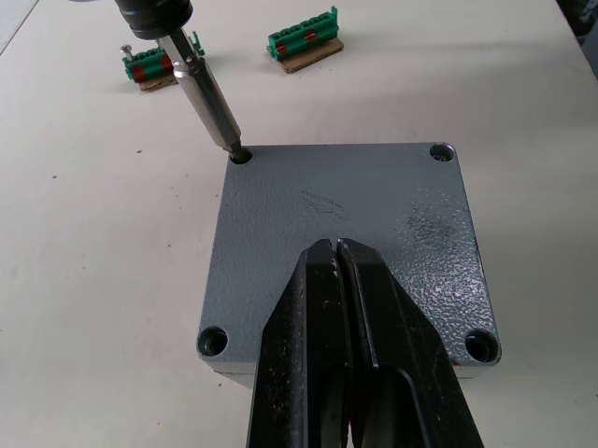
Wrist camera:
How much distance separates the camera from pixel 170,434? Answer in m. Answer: It's roughly 0.135 metres from the lens.
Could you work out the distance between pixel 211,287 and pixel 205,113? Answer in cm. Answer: Best guess: 5.4 centimetres.
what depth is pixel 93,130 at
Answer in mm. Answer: Looks like 219 millimetres.
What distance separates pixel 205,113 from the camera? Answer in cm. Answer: 11.6 centimetres, roughly.
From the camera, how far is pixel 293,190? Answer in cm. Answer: Its depth is about 11.7 centimetres.
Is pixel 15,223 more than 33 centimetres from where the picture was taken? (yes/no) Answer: No
